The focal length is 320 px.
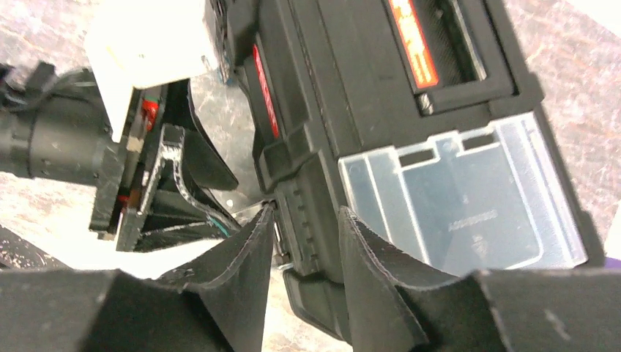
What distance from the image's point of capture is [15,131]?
0.15m

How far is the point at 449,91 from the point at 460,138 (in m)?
0.03

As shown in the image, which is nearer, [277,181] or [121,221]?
[121,221]

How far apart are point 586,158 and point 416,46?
0.42 metres

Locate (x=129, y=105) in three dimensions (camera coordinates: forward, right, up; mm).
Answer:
(145, -83, 33)

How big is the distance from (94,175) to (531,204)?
0.26m

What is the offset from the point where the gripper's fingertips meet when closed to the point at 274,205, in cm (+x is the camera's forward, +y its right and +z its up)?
(12.7, -2.9, -0.8)

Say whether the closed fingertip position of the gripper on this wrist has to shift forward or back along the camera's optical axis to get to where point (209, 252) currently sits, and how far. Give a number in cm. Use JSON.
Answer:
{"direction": "back", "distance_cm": 5.8}

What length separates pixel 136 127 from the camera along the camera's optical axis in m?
0.15

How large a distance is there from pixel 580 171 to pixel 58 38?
28.08 inches

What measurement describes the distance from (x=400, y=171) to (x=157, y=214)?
15.5 centimetres

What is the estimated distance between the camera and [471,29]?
0.22 m

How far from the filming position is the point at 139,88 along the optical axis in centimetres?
14.1

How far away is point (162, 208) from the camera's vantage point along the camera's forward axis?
20.0 cm

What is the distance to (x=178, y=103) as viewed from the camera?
0.21 metres

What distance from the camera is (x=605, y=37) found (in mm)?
498

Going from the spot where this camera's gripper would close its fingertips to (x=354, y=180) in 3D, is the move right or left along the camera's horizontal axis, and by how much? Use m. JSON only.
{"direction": "right", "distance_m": 0.028}

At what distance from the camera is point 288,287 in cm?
25.8

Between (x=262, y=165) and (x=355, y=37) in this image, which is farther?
(x=262, y=165)

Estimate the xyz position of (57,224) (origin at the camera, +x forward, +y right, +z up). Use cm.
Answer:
(34.4, -27.6, -5.2)

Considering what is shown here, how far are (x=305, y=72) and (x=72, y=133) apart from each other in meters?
0.13

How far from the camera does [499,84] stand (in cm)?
21.1

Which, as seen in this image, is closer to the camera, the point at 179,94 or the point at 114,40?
the point at 114,40

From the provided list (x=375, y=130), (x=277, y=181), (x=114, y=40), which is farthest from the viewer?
(x=277, y=181)

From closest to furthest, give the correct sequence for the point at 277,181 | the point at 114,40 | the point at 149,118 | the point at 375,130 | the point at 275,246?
the point at 114,40 → the point at 149,118 → the point at 375,130 → the point at 277,181 → the point at 275,246

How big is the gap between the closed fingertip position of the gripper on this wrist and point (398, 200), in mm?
65

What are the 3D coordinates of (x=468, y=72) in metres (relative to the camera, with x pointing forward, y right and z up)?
(0.221, 0.112, 0.073)
